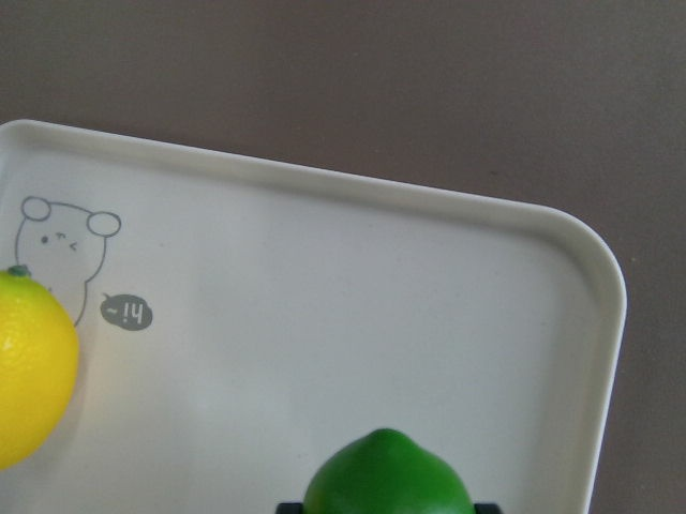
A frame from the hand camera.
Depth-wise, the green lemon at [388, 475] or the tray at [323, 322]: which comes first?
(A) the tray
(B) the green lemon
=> B
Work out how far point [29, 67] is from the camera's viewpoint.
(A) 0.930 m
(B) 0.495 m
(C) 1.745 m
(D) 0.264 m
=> D
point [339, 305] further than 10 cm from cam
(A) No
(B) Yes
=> B
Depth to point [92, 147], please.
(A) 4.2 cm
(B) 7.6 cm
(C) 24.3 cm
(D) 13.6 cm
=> C
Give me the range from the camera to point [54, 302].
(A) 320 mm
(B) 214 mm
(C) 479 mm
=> B
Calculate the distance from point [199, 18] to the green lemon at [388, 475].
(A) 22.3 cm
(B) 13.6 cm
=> A
